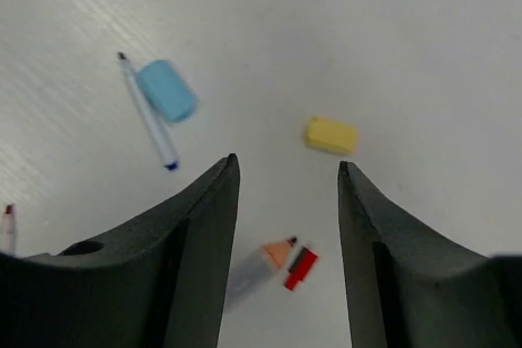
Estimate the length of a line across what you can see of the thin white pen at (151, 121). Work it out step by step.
Actual size ≈ 8.9 cm
Edges: (118, 55), (175, 169)
Size in the image = √((175 - 118)² + (169 - 55)²) = 127 px
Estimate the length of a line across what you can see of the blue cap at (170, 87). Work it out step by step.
Actual size ≈ 2.6 cm
Edges: (150, 103), (182, 79)
Size in the image = √((182 - 150)² + (103 - 79)²) = 40 px
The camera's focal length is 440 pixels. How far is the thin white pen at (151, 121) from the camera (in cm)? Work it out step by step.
Distance from the camera = focal length × actual size / size in the image = 440 × 8.9 / 127 = 30.8 cm
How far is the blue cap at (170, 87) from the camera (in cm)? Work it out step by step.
Distance from the camera = focal length × actual size / size in the image = 440 × 2.6 / 40 = 28.6 cm
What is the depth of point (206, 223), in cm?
10.0
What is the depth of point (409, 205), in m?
0.40
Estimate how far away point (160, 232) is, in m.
0.08
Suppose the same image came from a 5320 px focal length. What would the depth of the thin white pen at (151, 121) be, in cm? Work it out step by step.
Distance from the camera = focal length × actual size / size in the image = 5320 × 8.9 / 127 = 372.8 cm
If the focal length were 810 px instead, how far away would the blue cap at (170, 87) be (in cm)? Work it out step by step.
Distance from the camera = focal length × actual size / size in the image = 810 × 2.6 / 40 = 52.6 cm
